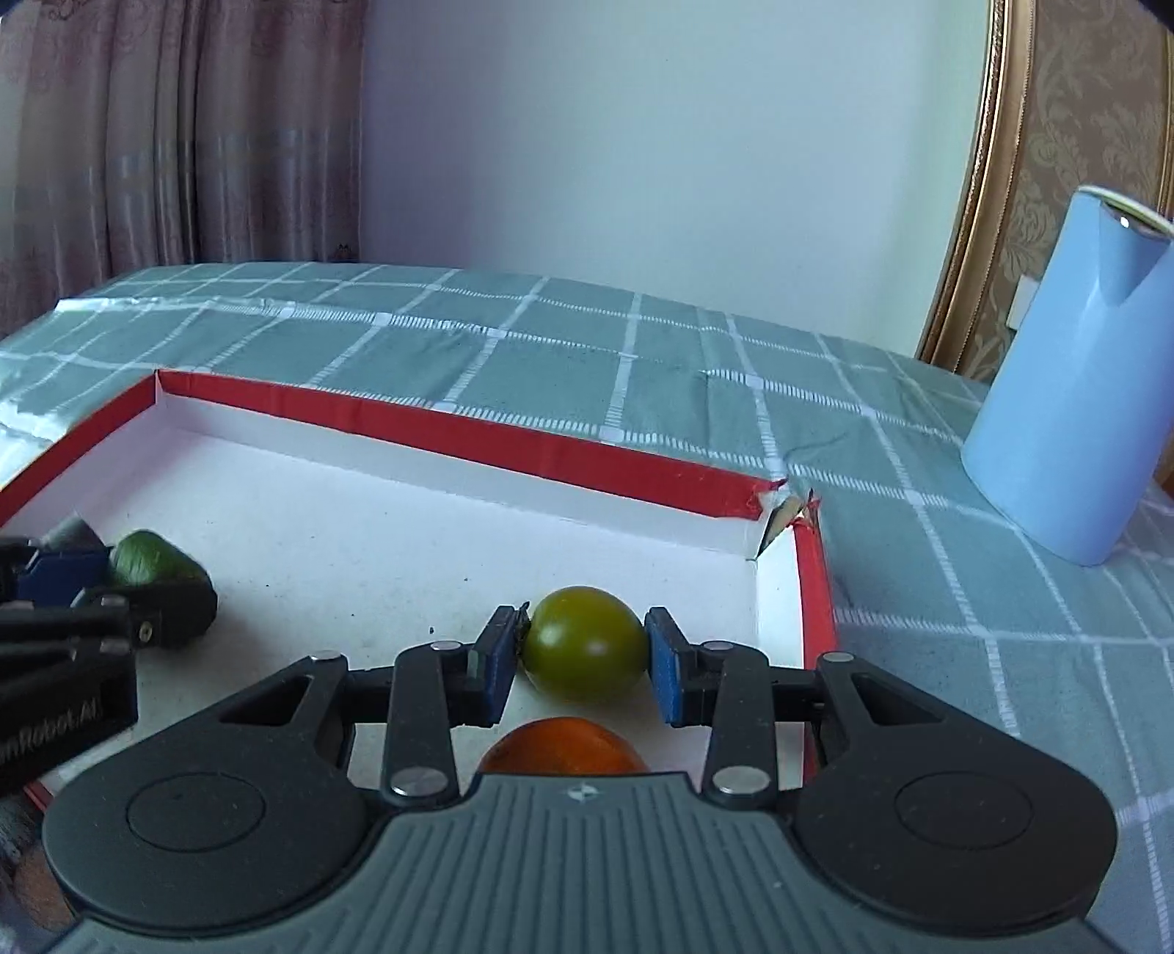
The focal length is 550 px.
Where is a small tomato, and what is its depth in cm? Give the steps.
Location: (585, 640)
Edges: (584, 586), (584, 702)
Size in pixels = 702 - 586 = 116 px
True size ≈ 2.8 cm
Distance = focal length · true size / size in pixels = 550 · 2.8 / 116 = 13.3 cm
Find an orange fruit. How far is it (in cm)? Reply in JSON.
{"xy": [562, 746], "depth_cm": 11.2}
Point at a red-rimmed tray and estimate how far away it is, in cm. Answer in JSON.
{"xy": [469, 443], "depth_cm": 21.2}
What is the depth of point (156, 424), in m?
0.23
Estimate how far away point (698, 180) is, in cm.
83.2
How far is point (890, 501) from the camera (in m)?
0.27
